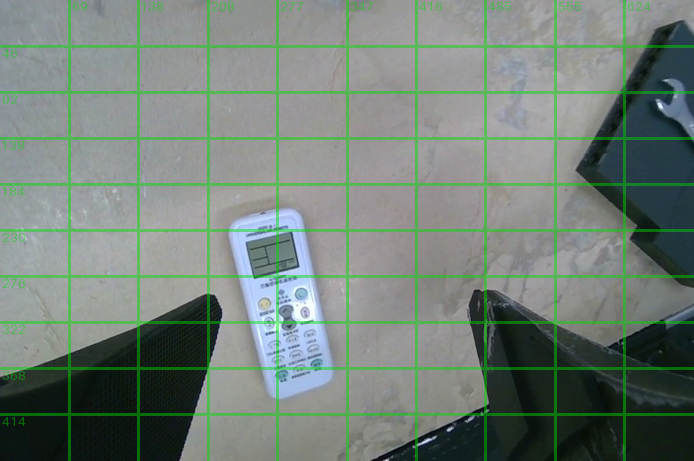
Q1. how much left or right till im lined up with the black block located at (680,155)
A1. 0.293 metres right

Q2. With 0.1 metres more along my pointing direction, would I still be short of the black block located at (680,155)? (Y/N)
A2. Y

